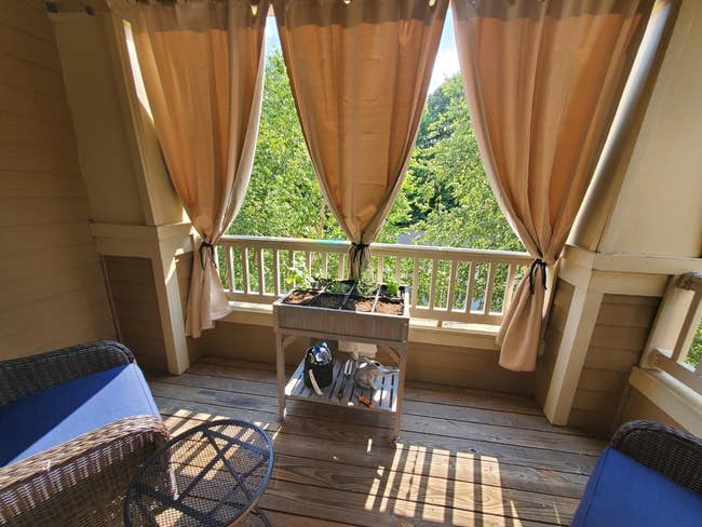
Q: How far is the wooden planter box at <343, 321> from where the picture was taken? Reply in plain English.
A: From where the picture was taken, the wooden planter box at <343, 321> is about 1933 mm away.
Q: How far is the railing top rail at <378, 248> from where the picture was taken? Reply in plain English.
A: From where the picture was taken, the railing top rail at <378, 248> is about 2409 mm away.
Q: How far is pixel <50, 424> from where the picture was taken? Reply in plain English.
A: From where the picture was taken, pixel <50, 424> is about 1454 mm away.
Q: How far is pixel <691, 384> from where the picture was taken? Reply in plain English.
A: From where the picture was taken, pixel <691, 384> is about 1767 mm away.
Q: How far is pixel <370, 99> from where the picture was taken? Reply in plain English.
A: From where the picture was taken, pixel <370, 99> is about 2020 mm away.
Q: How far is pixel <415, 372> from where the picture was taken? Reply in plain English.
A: From where the picture was taken, pixel <415, 372> is about 2562 mm away.
